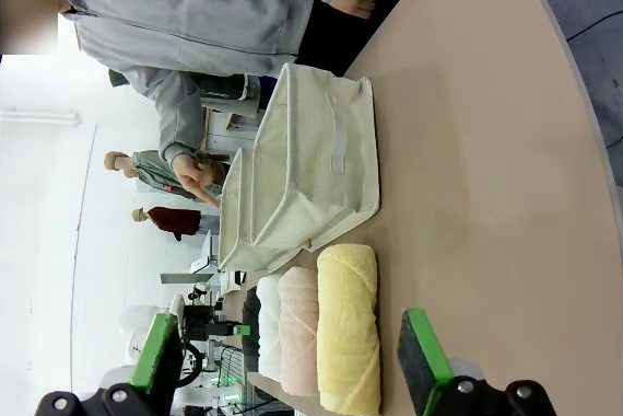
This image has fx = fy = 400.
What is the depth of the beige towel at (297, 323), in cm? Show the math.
Actual size ≈ 21.4 cm
Edges: (297, 267), (297, 395)
Size in the image = 395 − 267 = 128 px
Distance from the camera = focal length × actual size ÷ size in the image = 400 × 21.4 ÷ 128 = 66.9 cm
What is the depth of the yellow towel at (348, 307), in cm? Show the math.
Actual size ≈ 21.1 cm
Edges: (348, 245), (348, 414)
Size in the image = 414 − 245 = 169 px
Distance from the camera = focal length × actual size ÷ size in the image = 400 × 21.1 ÷ 169 = 49.9 cm
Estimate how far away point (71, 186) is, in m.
5.131
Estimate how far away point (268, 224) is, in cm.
59.7
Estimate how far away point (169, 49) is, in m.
0.732
